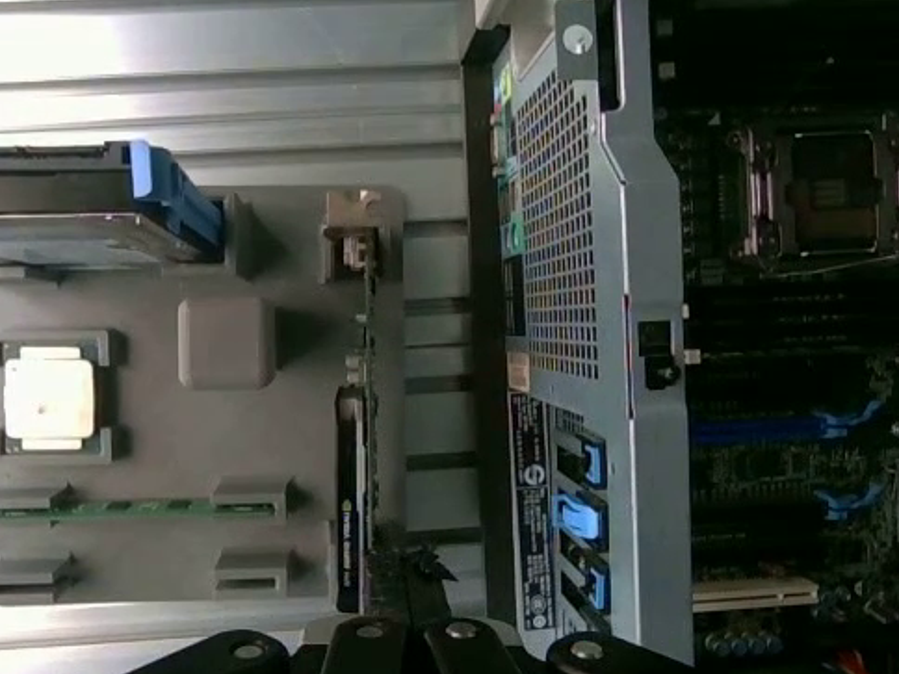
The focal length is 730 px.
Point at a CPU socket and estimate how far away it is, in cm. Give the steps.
Pixel: (827, 182)
Endpoints: (823, 118), (829, 264)
Size in pixels = √((829 - 823)² + (264 - 118)²) = 146 px
True size ≈ 7.3 cm
Distance from the camera = focal length · true size / size in pixels = 730 · 7.3 / 146 = 36.5 cm
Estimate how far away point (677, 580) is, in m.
0.21
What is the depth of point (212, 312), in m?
0.23
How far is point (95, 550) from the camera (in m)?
0.37
